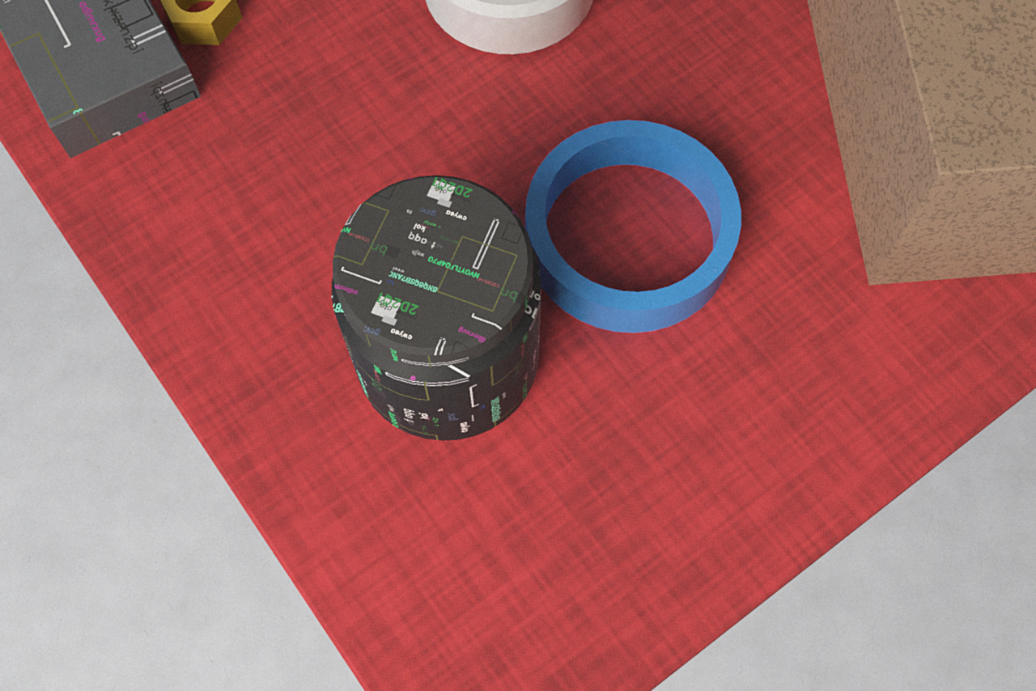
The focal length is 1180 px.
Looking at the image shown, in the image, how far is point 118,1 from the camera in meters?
0.55

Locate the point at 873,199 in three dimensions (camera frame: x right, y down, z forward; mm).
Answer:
(152, -63, 507)

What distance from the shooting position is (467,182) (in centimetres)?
43.4

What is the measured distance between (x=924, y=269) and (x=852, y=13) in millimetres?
116

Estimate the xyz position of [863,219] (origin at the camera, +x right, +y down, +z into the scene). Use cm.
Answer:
(15.3, -5.6, 52.2)

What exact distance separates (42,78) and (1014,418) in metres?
1.20

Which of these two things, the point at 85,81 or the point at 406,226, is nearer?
the point at 406,226

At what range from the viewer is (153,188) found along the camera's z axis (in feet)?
1.78

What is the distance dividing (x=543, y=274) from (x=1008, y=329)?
0.669 feet

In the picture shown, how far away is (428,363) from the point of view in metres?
0.42

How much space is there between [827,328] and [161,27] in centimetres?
33.1

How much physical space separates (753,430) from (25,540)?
43.32 inches

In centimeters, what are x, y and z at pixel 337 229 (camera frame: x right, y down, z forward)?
(-8.1, -5.2, 53.4)

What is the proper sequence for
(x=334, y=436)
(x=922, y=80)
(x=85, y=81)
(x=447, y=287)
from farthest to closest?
(x=85, y=81)
(x=334, y=436)
(x=922, y=80)
(x=447, y=287)

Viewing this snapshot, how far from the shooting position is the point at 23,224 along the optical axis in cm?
151.0

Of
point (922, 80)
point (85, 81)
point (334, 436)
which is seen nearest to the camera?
point (922, 80)

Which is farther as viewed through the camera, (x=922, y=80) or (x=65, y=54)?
(x=65, y=54)

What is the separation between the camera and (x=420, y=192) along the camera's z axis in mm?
432

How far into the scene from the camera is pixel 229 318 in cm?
51.8

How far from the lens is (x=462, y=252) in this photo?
423 mm

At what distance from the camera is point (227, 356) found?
0.51m

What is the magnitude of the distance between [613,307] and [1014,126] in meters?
0.17

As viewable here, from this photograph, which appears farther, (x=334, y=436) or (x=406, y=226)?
(x=334, y=436)
